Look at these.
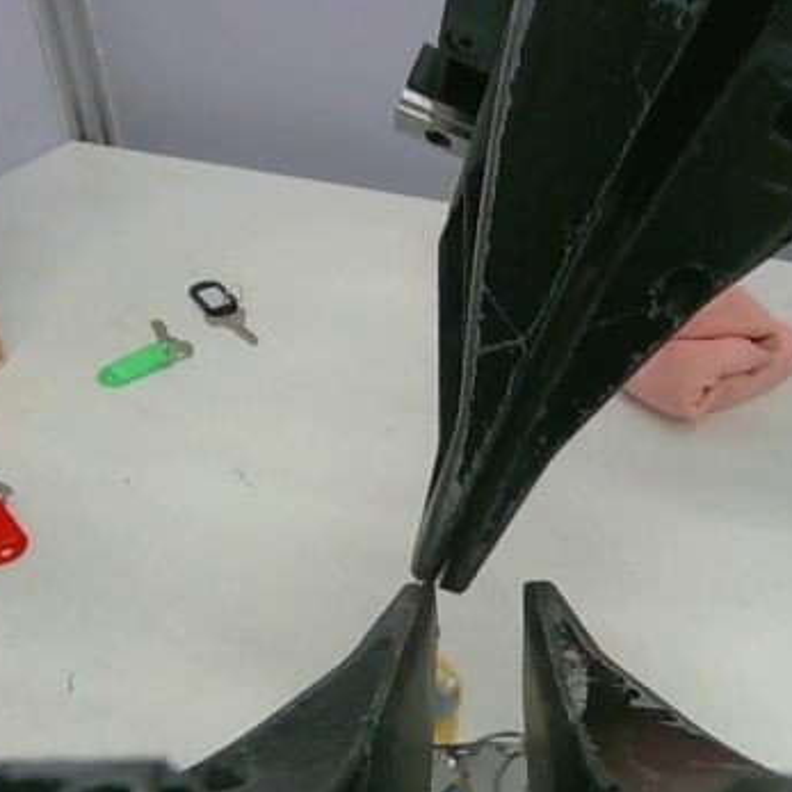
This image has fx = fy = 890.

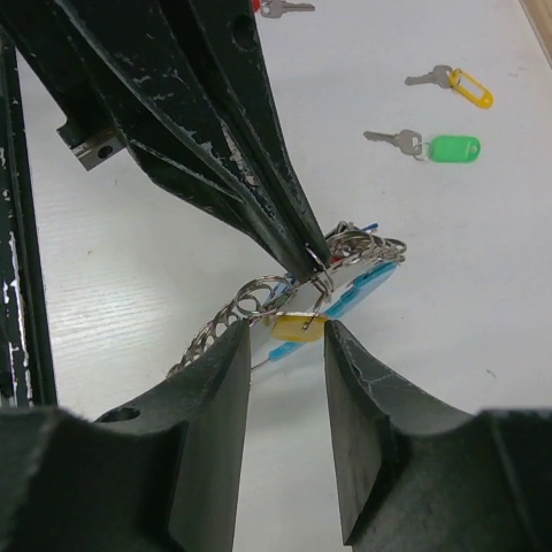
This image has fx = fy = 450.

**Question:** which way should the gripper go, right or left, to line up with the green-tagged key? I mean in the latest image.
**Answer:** right

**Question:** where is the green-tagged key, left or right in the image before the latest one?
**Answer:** left

